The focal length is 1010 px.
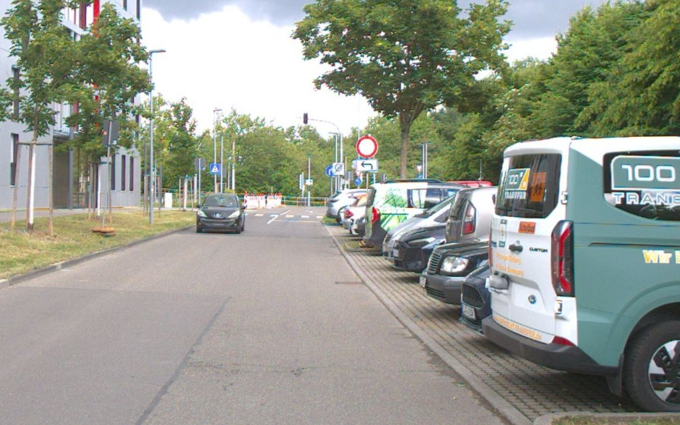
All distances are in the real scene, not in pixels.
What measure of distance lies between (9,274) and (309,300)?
4.67m

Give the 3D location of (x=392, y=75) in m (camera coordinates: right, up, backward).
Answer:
(1.42, 3.56, -27.55)

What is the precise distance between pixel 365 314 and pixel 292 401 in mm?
5913

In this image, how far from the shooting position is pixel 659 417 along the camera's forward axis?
711 cm

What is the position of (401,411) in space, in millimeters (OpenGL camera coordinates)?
(450, -1403, -7543)

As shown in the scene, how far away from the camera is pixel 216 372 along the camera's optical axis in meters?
8.84

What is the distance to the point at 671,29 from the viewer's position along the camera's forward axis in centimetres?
2707

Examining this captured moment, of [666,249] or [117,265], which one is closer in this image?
[666,249]

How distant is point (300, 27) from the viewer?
1082 inches

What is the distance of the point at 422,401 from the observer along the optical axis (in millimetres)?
7969

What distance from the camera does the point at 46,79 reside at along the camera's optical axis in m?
21.5

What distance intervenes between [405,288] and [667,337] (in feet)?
34.2

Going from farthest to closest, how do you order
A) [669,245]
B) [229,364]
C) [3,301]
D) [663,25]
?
[663,25], [3,301], [229,364], [669,245]

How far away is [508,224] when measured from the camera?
838 centimetres

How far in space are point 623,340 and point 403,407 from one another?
1.68m

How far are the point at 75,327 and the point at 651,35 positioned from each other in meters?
24.2

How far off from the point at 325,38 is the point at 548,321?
21117 mm

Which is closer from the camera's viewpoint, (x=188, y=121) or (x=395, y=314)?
(x=395, y=314)

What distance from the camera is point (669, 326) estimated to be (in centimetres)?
737

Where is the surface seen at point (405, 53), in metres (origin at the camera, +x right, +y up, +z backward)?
(1.72, 4.00, -26.89)

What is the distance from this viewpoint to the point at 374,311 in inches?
552

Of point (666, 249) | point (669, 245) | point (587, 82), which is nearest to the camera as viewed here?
point (666, 249)

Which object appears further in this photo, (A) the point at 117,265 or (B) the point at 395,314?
(A) the point at 117,265
